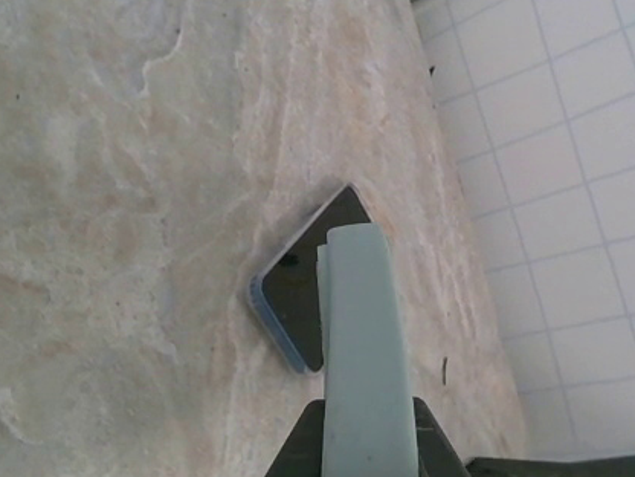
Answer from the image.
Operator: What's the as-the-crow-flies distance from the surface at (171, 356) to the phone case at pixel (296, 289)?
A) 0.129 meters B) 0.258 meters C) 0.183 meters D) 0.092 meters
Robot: D
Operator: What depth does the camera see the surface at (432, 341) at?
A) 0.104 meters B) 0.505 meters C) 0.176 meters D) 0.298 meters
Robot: B
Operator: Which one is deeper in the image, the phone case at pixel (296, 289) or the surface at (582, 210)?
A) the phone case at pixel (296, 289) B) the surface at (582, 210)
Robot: B
